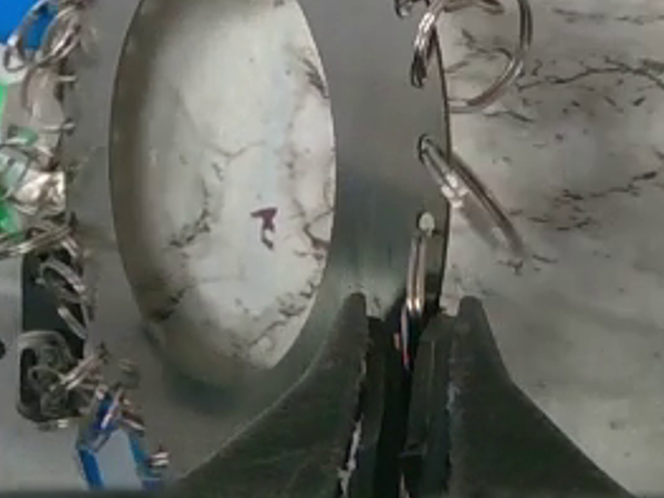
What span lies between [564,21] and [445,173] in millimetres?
50

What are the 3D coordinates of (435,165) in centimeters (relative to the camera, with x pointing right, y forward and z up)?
(1.6, 14.7, 1.2)

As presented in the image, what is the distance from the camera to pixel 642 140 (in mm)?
168

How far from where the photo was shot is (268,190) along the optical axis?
8.78 inches

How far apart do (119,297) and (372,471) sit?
0.159 metres

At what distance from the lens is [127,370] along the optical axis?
242mm

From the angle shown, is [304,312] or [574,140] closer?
[574,140]

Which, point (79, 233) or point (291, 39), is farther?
point (79, 233)

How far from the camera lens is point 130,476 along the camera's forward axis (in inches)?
9.82

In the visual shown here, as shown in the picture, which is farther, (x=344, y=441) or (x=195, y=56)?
(x=195, y=56)

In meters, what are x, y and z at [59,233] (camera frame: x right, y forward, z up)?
(-0.066, 0.256, 0.004)

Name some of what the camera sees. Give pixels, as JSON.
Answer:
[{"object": "keyring", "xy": [387, 36]}]

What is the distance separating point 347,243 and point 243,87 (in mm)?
74

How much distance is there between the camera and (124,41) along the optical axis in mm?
232

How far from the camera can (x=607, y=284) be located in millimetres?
175

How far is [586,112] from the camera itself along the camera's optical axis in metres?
0.174

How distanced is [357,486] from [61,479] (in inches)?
8.09

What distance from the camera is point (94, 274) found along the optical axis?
9.80 inches
